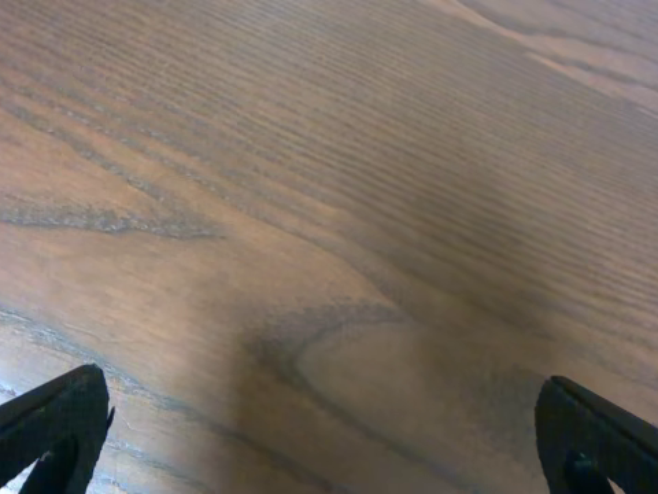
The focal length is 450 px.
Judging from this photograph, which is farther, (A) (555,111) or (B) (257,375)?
(A) (555,111)

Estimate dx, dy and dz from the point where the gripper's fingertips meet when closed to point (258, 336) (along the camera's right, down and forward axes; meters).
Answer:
(-0.025, 0.000, 0.075)

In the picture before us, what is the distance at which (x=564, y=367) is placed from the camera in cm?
19.7

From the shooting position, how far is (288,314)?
175 millimetres

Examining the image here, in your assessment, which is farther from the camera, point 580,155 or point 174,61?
point 580,155

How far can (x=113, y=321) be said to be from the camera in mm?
159

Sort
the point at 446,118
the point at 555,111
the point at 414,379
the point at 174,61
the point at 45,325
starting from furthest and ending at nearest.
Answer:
the point at 555,111
the point at 446,118
the point at 174,61
the point at 414,379
the point at 45,325

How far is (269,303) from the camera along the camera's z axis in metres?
0.175

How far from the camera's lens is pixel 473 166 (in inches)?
8.82

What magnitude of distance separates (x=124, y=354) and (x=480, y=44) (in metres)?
0.245

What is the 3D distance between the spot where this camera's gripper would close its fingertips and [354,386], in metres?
0.081

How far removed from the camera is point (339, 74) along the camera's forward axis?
224mm

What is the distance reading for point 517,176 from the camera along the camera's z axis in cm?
22.9

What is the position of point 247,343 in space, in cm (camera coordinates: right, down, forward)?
(-3.1, 3.7, 16.8)

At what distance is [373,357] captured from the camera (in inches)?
7.00

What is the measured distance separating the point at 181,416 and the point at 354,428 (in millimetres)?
63

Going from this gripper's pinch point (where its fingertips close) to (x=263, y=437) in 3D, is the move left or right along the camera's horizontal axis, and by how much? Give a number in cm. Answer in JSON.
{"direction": "left", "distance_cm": 2.1}

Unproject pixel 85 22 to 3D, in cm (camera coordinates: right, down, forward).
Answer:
(-11.0, -10.2, 19.8)

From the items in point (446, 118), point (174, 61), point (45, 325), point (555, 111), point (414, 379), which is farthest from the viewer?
point (555, 111)

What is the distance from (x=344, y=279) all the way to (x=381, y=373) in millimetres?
41

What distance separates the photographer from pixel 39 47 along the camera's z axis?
0.617 feet

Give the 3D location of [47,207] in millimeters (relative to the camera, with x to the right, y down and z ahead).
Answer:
(-107, -15, 166)

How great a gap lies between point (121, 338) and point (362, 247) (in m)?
0.101

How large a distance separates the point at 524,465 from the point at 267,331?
0.379 ft

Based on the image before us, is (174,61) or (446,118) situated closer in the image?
(174,61)

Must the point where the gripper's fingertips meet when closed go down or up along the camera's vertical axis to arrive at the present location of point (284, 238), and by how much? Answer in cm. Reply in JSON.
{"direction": "up", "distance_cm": 3.8}

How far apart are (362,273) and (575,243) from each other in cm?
11.4
